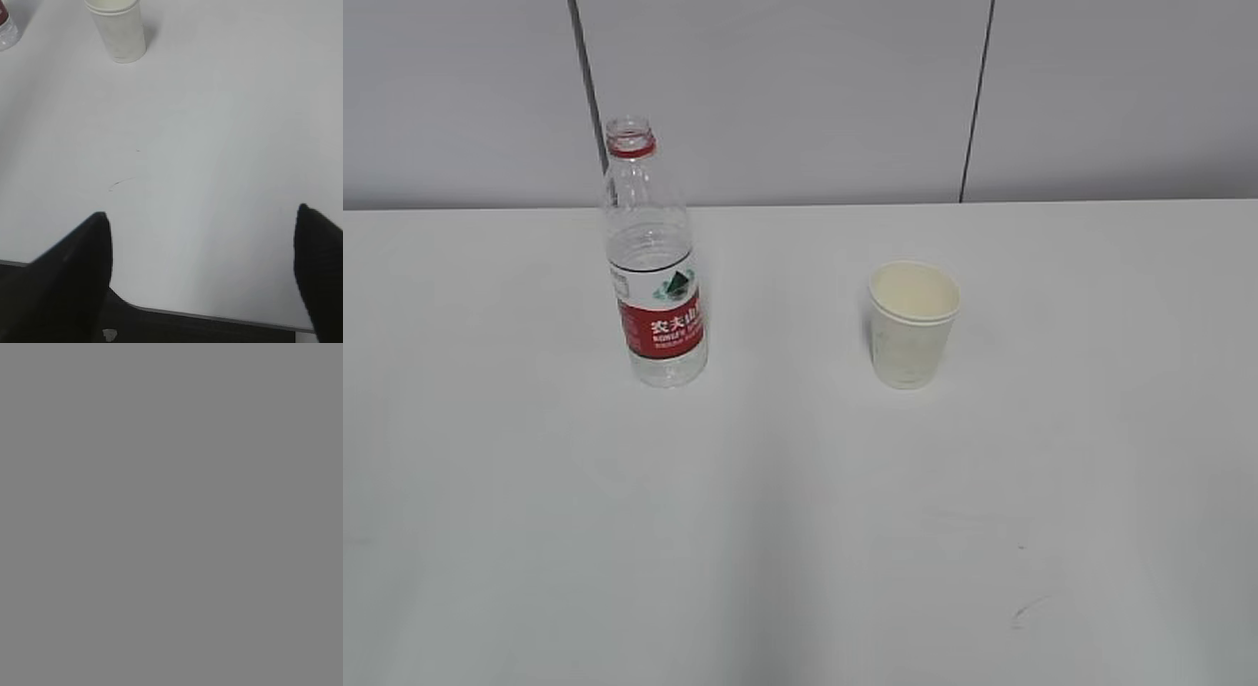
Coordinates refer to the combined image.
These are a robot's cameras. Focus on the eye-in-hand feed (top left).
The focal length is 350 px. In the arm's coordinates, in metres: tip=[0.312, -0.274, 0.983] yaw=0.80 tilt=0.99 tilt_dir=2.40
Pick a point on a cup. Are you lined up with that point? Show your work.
Cup: pixel (119, 29)
Going straight down, the gripper lands at: (210, 323)
Offset right in the image ≈ -0.105 m
Offset up in the image ≈ 0.329 m
Image right, in the arm's axes = (cos(yaw), sin(yaw)) = (cos(0.80), sin(0.80)) = (0.697, 0.717)
Image up, in the arm's axes = (-sin(yaw), cos(yaw)) = (-0.717, 0.697)
Move = offset right × image right + offset up × image up = -0.105 × (0.697, 0.717) + 0.329 × (-0.717, 0.697) = (-0.309, 0.154) m
Goal = tip + move = (0.312, -0.274) + (-0.309, 0.154) = (0.003, -0.120) m
Distance to move = √((-0.309)² + 0.154²) = 0.345 m
Lined up (within 0.02 m)? 0.345 ≥ 0.02, so no
